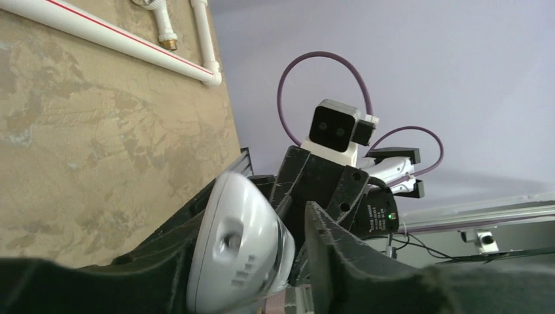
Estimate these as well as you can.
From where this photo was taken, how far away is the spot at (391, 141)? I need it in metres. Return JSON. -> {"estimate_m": 0.820}
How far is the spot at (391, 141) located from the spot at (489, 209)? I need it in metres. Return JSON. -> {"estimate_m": 0.349}
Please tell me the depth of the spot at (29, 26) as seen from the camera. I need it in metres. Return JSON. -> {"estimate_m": 0.233}
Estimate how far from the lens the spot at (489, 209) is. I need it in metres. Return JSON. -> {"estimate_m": 0.815}
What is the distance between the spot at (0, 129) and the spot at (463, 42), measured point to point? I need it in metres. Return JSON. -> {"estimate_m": 0.908}
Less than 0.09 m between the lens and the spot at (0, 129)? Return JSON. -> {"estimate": false}
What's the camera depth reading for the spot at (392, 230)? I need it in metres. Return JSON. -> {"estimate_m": 0.315}
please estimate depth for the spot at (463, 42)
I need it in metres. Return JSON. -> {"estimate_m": 0.730}
